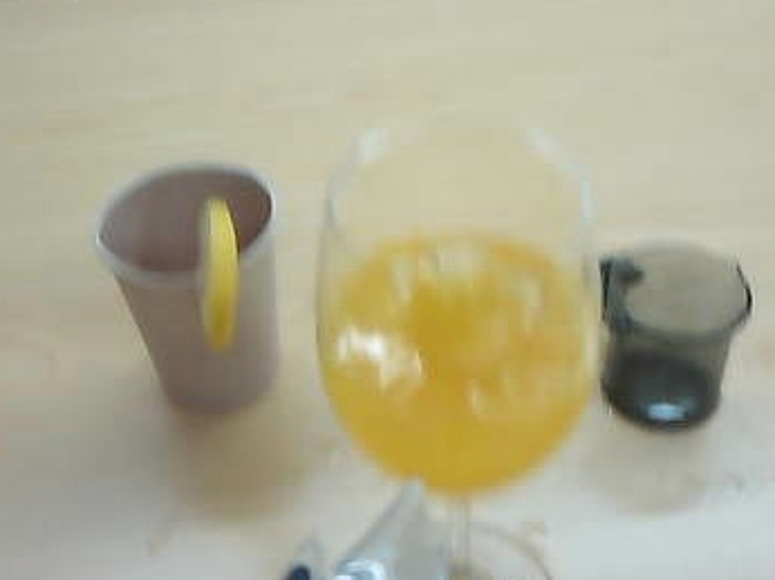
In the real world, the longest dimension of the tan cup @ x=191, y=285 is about 0.11 m.
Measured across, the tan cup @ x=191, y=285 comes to 0.06 m.
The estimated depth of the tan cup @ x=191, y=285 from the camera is 0.38 m.
